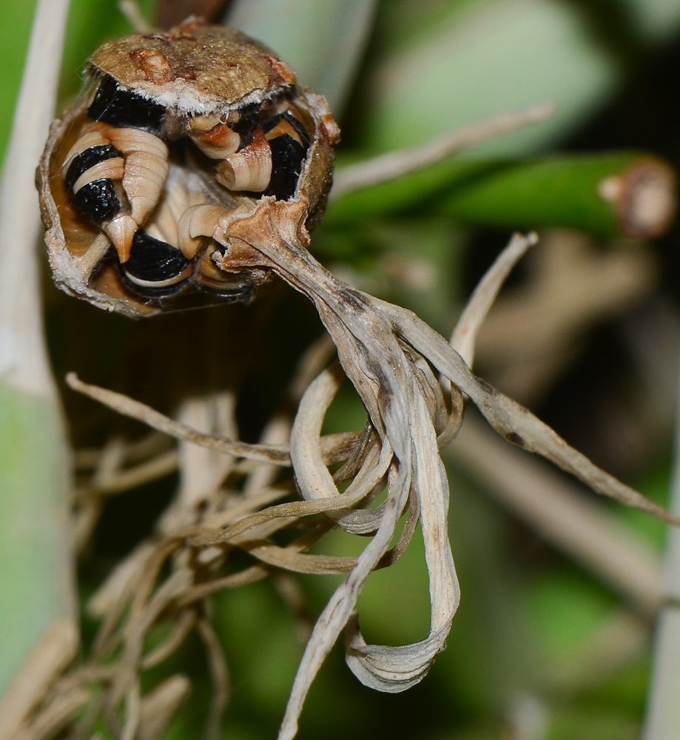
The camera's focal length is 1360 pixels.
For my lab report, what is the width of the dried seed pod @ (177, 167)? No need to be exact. 19 millimetres.
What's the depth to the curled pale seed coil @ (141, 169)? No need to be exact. 81 millimetres.
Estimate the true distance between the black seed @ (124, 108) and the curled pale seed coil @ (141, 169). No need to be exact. 4 millimetres.
